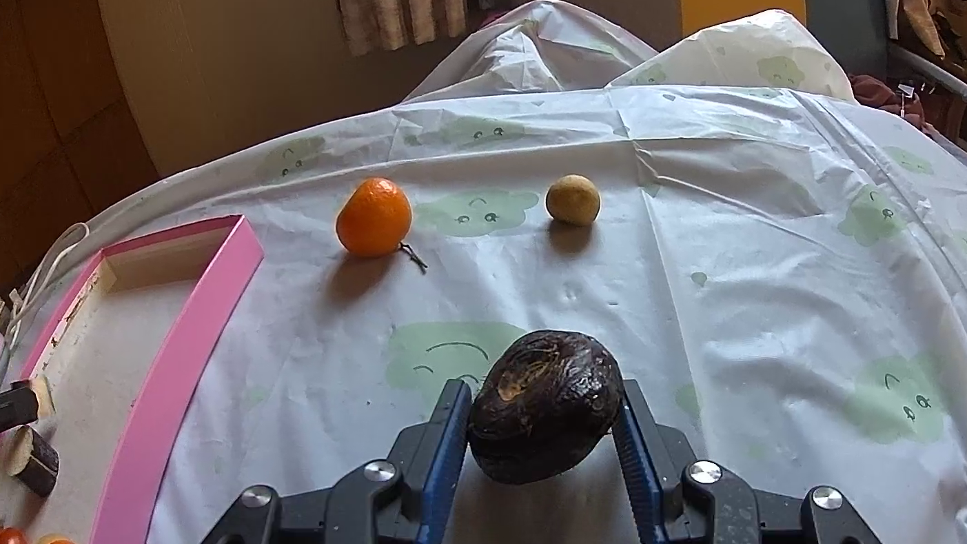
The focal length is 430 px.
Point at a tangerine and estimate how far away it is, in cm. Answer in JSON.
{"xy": [373, 217], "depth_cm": 19.0}
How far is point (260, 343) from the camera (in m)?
0.170
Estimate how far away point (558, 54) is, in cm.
61.3
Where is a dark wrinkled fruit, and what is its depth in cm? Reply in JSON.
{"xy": [544, 409], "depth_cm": 9.7}
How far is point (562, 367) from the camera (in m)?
0.105
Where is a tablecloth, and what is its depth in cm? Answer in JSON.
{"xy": [785, 295], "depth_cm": 16.2}
